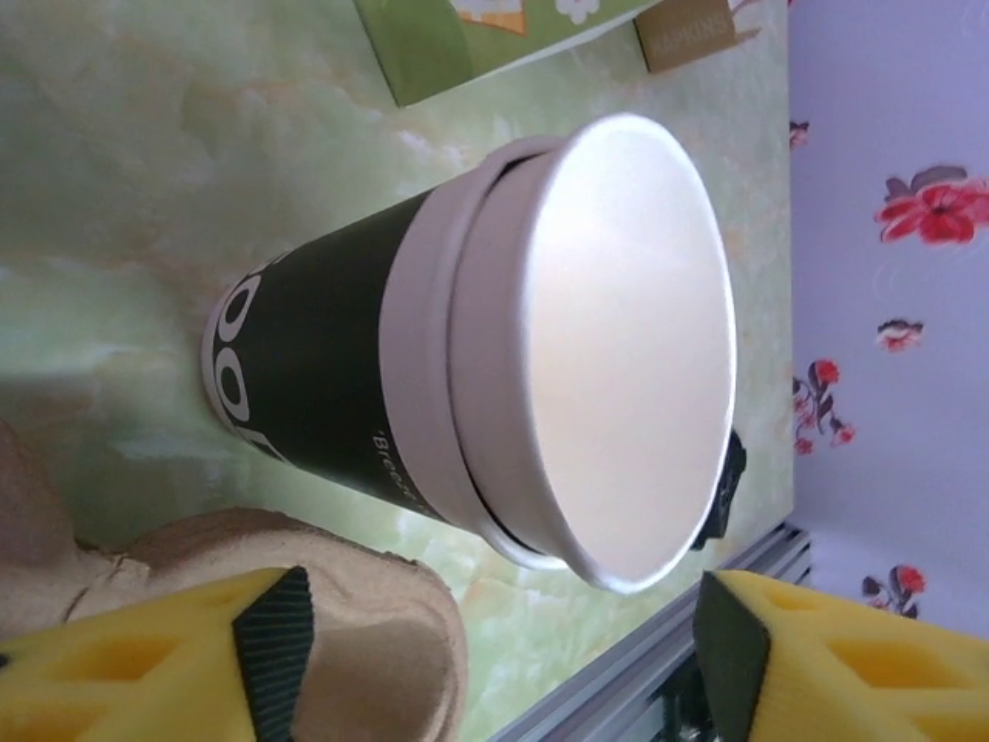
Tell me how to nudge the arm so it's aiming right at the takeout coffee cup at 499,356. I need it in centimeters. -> left 0.0, up 3.2
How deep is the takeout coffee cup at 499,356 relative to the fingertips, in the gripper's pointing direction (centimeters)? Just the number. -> 0.8
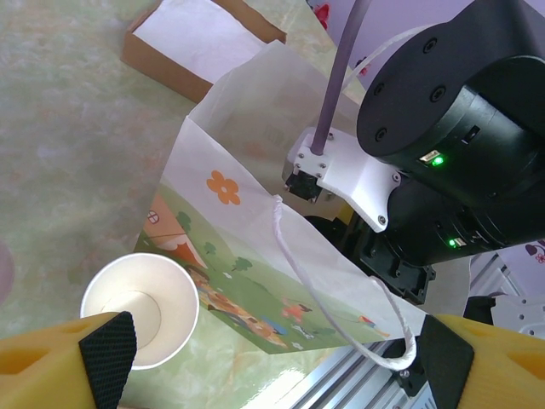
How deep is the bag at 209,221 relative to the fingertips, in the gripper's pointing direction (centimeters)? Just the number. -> 12.9
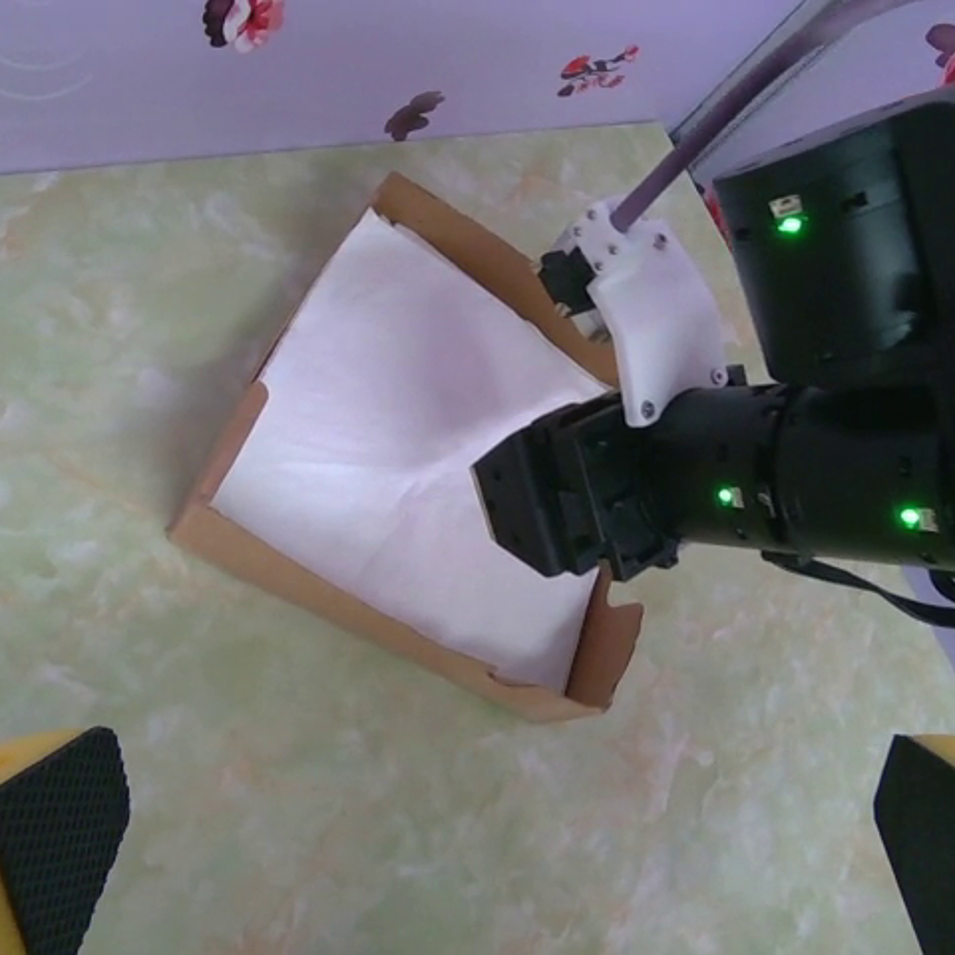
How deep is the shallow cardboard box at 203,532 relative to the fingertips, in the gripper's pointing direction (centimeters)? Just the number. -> 19.5
